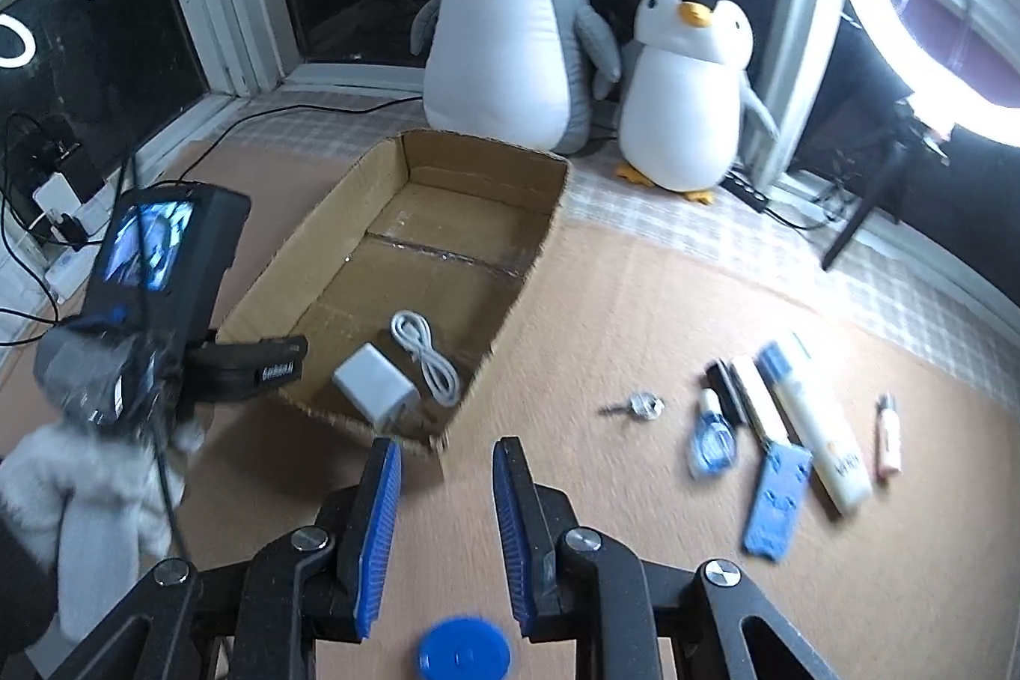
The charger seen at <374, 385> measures 4 centimeters across.
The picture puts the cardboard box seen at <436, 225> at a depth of 40 centimeters.
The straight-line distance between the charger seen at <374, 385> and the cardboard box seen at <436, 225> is 17 centimeters.
